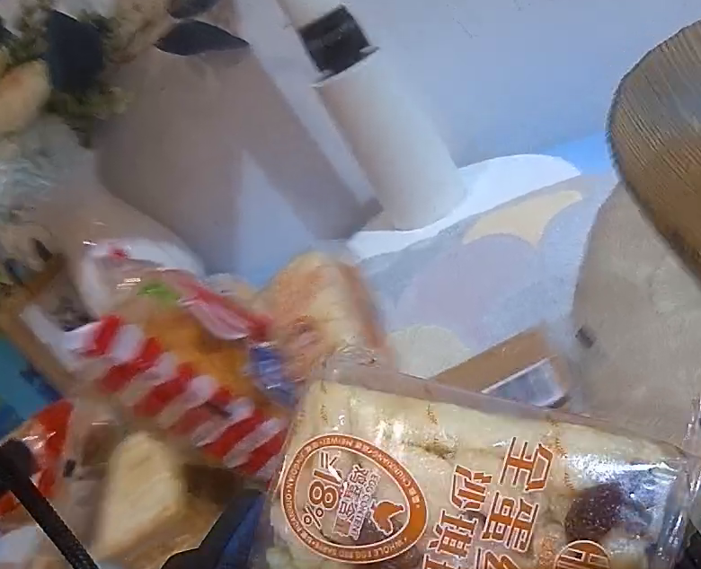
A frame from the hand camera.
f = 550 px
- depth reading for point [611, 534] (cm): 7.6
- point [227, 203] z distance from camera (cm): 42.6
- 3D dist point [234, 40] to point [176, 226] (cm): 16.6
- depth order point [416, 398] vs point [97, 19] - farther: point [97, 19]
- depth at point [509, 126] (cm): 34.8
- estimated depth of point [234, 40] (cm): 34.7
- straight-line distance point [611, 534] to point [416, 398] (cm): 4.3
